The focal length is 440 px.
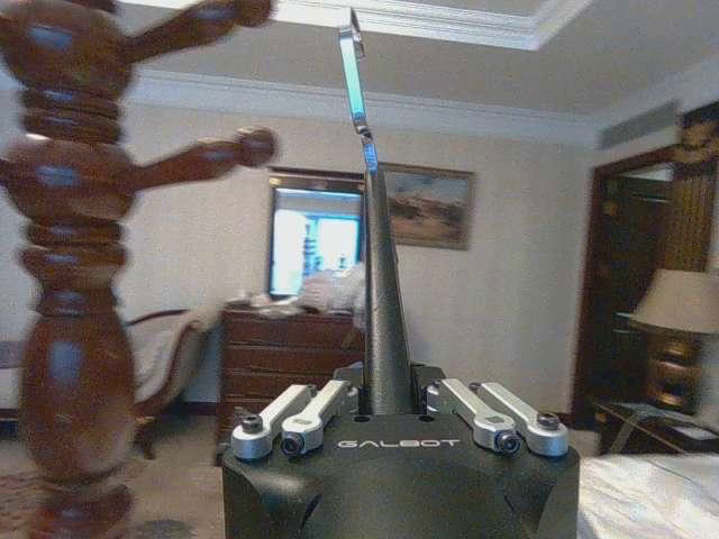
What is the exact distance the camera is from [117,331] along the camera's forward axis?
35.7cm

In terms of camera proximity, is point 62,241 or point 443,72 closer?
point 62,241

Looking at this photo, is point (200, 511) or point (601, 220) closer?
point (200, 511)

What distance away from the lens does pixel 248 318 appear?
9.345 feet

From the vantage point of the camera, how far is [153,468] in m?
2.50

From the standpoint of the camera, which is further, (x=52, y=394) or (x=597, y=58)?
(x=597, y=58)

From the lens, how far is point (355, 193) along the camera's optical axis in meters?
3.31

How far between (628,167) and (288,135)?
2.46 m

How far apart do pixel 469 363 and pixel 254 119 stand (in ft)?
8.19

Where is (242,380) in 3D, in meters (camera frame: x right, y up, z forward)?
(-0.779, -0.684, 2.882)

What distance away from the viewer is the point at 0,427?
9.272 feet

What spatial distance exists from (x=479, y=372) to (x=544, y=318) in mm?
692

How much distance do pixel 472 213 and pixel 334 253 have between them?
3.714ft

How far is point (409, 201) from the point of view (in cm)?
342.1

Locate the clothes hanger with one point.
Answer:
(382, 292)

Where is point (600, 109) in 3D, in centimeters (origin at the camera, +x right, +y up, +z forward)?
(181.7, 126.4, 334.3)

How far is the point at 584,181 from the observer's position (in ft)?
11.72

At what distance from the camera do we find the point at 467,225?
11.424ft
